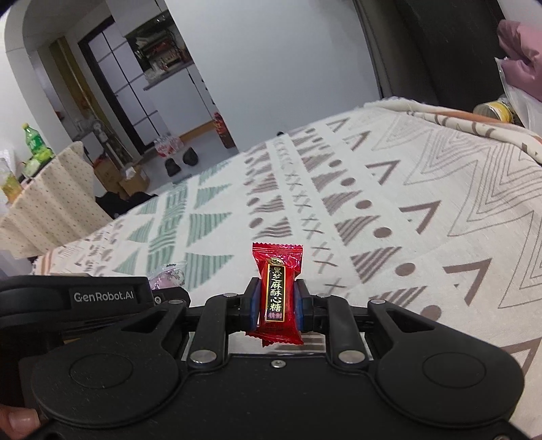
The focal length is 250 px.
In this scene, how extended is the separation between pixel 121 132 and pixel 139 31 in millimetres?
1359

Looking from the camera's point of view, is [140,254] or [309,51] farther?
[309,51]

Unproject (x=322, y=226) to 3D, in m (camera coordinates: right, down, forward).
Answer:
(0.047, 0.004, 0.268)

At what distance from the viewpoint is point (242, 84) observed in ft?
3.93

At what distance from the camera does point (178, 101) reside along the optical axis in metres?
2.23

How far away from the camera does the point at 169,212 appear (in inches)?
17.38

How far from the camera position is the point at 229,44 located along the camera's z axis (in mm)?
1045

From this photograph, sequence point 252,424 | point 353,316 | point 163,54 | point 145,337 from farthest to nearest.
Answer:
point 163,54 → point 353,316 → point 145,337 → point 252,424

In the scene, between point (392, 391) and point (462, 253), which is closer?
point (392, 391)

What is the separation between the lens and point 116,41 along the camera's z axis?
1967 millimetres

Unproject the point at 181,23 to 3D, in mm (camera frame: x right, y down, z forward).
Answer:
(-496, -1015, 916)

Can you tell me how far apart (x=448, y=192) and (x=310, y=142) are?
0.25m

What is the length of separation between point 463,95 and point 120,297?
55.4cm

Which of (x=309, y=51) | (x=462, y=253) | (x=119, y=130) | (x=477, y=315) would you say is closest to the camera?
(x=477, y=315)

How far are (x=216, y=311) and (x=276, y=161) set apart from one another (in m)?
0.35

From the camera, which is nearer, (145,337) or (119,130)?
(145,337)

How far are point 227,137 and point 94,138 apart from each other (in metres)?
1.92

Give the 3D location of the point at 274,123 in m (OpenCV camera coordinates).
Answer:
(-0.024, -0.568, 1.376)

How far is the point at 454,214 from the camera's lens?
19.9cm

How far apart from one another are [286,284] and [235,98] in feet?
4.39

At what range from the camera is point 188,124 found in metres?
2.41

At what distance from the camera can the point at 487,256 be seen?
0.514ft

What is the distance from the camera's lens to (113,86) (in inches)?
91.84
